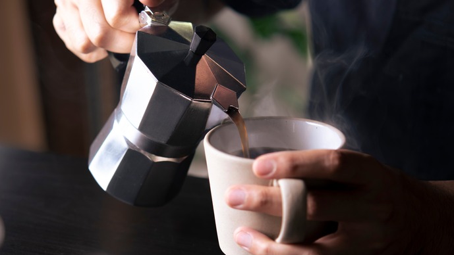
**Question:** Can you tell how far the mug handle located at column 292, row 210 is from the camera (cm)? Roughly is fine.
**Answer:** 55 centimeters.

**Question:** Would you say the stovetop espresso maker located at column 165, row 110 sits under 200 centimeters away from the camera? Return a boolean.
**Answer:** True

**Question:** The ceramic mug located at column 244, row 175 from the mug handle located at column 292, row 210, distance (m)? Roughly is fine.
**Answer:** 0.05 meters.

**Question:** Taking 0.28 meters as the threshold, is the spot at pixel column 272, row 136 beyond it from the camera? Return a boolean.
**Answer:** True

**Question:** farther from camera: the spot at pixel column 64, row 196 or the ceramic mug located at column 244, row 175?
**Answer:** The spot at pixel column 64, row 196.

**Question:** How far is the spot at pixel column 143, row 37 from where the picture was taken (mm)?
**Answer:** 664 millimeters.

